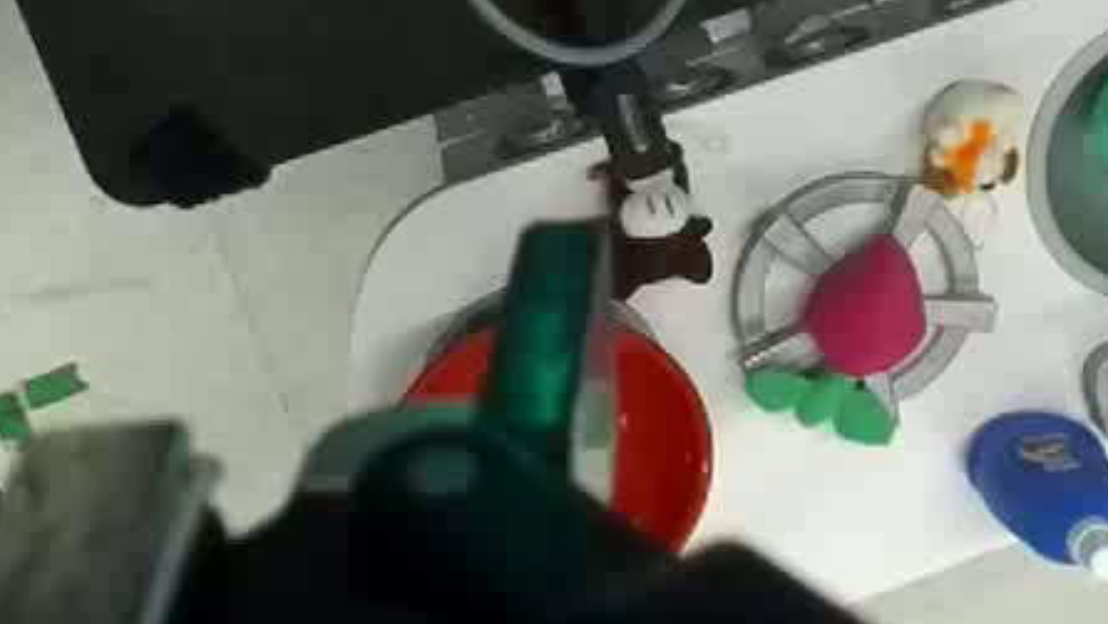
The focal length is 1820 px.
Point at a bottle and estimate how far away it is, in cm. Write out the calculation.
Position in the image: (1054, 488)
Edges: (1016, 536), (1102, 450)
Size in the image = √((1102 - 1016)² + (536 - 450)²) = 122 px
Real size ≈ 6.5 cm
Distance from the camera = focal length × real size / size in the image = 1820 × 6.5 / 122 = 97.0 cm
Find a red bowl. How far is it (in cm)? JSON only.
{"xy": [657, 471], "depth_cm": 91.3}
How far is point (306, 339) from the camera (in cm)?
138.6
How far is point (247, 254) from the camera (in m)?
1.359
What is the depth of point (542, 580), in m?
0.101
